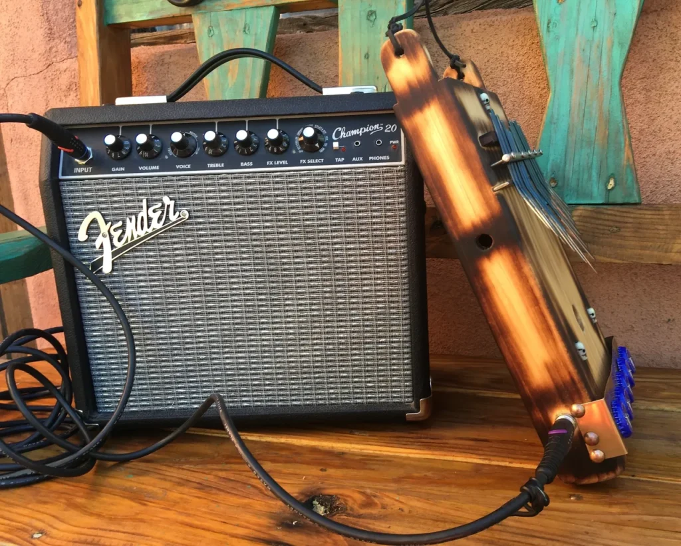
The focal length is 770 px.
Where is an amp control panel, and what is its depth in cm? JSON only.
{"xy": [236, 144], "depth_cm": 70.0}
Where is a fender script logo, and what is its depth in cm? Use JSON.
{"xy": [132, 233], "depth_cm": 71.3}
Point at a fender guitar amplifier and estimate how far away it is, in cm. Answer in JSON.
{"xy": [245, 259], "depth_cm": 71.5}
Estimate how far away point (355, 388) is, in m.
0.73
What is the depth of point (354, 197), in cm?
70.0
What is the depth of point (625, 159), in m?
0.85
